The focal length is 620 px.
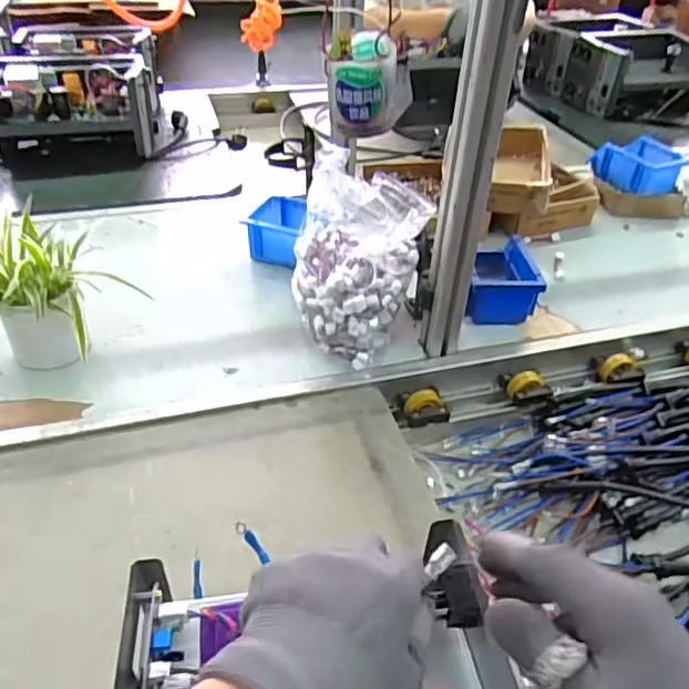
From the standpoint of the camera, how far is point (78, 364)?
2.577 ft

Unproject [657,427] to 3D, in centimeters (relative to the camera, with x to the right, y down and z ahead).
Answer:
(38.7, 10.2, 77.2)

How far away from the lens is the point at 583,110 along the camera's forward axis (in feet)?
5.062

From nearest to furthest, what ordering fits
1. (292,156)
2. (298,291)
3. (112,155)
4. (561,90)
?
1. (298,291)
2. (292,156)
3. (112,155)
4. (561,90)

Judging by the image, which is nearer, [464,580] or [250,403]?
[464,580]

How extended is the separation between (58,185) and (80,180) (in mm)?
44

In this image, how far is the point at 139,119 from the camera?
117.8 centimetres

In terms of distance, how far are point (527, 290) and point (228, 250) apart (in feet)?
1.552

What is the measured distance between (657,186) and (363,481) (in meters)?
0.848

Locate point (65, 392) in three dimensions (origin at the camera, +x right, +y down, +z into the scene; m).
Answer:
(-0.334, 0.058, 0.748)

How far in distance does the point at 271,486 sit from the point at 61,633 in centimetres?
22.6

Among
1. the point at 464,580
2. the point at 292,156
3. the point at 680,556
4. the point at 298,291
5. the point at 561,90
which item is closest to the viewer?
the point at 464,580

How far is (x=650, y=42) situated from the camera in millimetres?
1529

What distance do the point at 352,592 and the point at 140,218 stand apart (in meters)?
0.926

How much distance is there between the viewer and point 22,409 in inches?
28.62

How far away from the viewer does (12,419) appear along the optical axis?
71.2 centimetres

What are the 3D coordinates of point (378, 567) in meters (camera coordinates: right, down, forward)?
(0.017, 0.109, 0.306)

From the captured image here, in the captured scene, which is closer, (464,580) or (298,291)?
(464,580)

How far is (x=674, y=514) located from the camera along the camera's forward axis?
71.2 cm

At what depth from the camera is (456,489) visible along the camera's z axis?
748mm

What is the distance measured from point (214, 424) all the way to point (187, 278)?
302mm

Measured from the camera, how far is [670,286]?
3.769 feet
